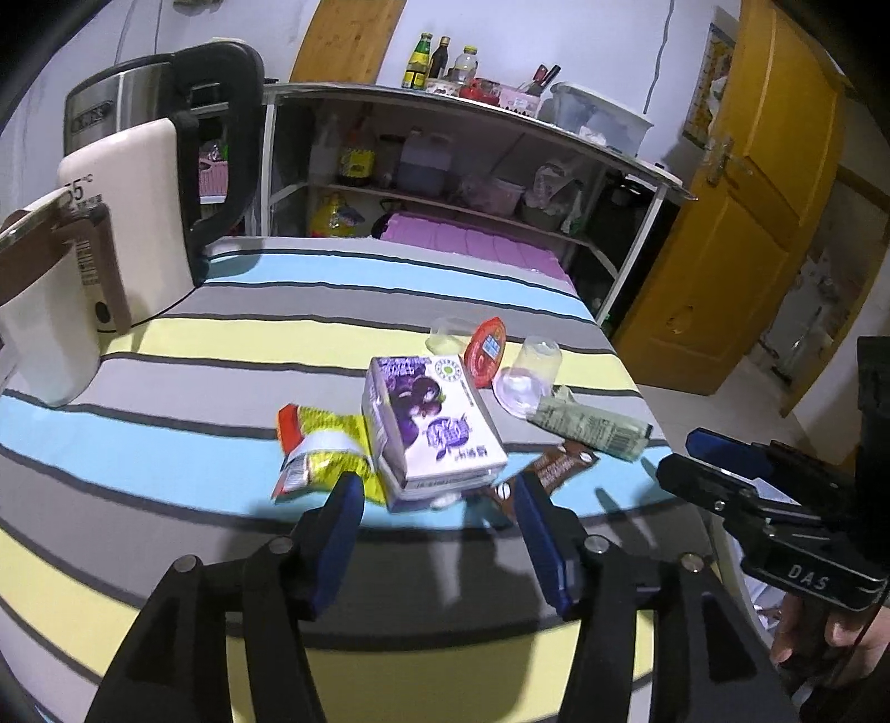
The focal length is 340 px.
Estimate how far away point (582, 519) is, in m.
0.171
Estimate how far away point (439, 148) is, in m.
0.860
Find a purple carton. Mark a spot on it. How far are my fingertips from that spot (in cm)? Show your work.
Where the fingertips would meet: pixel (441, 477), depth ≈ 13.1 cm
Purple carton: pixel (430, 422), depth ≈ 15.1 cm
Forward = object depth − fingertip depth = 15.1 − 13.1 = 2.0 cm
Right of the fingertips ≈ -0.5 cm
Down from the fingertips ≈ -2.0 cm
Straight-line distance = √(forward² + right² + down²) = √(2.0² + (-0.5)² + (-2.0)²) = 2.9 cm
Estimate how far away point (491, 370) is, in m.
0.227
